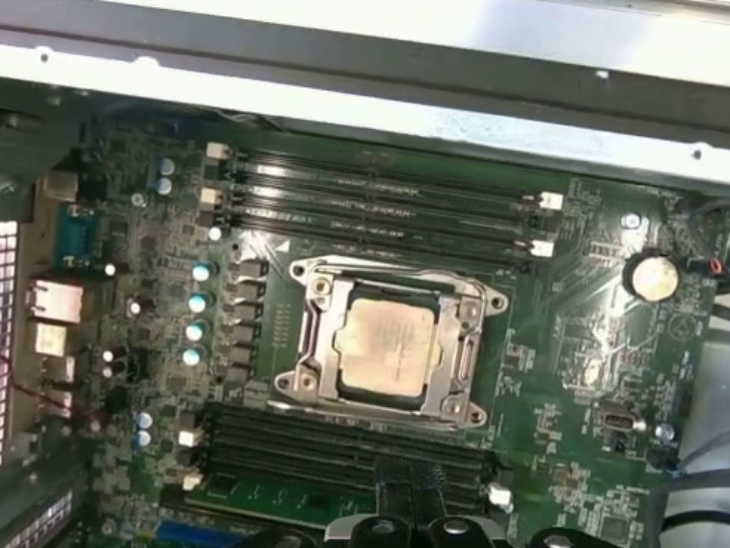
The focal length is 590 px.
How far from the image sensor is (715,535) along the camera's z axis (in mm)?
291

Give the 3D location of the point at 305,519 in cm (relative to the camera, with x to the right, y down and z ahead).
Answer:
(-2.7, 11.2, 27.0)

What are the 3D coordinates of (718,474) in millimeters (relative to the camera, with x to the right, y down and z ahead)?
(141, 80, 229)

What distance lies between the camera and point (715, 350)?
0.282 metres

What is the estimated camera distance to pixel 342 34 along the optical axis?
0.119m

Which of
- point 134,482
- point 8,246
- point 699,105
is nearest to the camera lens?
point 699,105

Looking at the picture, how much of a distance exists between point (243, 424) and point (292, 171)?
0.416ft

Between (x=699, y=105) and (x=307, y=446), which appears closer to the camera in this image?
(x=699, y=105)

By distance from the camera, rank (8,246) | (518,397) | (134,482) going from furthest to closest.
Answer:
(134,482) > (518,397) > (8,246)

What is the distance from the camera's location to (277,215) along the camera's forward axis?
0.278 m

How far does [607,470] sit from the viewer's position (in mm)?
281

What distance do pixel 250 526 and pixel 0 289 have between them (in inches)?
6.24

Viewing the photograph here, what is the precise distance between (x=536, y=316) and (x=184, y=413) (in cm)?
17.3

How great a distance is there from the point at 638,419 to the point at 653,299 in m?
0.055

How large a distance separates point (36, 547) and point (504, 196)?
0.267 m

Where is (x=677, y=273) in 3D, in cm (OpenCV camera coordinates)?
(14.1, 0.0, 26.0)

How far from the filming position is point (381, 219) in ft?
0.898

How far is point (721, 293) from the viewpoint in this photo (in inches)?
10.86

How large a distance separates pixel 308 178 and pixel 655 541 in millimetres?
239

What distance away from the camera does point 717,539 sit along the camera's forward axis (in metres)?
0.292

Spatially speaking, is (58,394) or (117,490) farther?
(117,490)

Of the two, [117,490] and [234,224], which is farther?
[117,490]

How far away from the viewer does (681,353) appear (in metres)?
0.270
